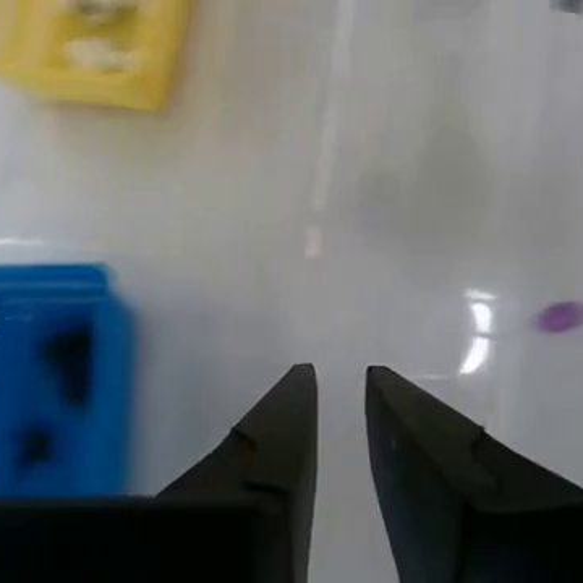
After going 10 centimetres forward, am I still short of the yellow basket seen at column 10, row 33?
Yes

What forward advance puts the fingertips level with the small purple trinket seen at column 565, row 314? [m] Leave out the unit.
0.156

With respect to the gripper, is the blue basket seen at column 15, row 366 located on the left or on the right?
left

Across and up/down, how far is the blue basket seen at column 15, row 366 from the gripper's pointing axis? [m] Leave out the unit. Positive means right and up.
[-0.174, -0.087]

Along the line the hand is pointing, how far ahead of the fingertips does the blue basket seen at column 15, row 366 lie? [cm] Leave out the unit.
17.5

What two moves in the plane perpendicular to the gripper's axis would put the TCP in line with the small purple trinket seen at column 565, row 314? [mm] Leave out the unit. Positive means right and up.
[130, -46]

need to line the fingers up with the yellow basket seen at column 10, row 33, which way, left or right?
left

